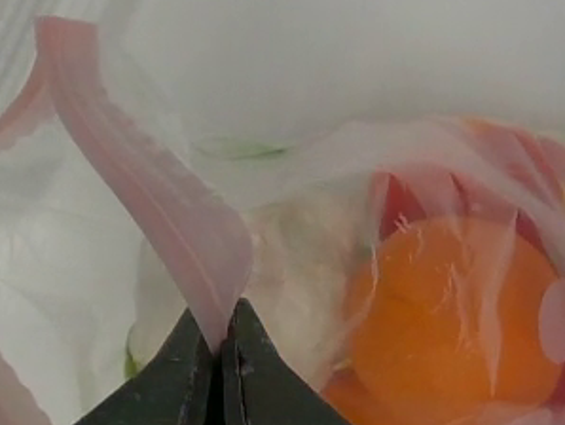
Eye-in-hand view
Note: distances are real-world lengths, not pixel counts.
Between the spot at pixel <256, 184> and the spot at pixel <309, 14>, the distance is 10.5 centimetres.
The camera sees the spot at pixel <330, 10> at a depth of 42.8 centimetres.
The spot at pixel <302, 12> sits 43.0 centimetres from the camera.
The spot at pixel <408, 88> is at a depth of 42.1 centimetres.
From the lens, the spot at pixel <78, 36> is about 43.9 centimetres away.
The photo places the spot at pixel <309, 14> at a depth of 43.0 centimetres.
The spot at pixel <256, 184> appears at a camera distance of 41.0 centimetres.
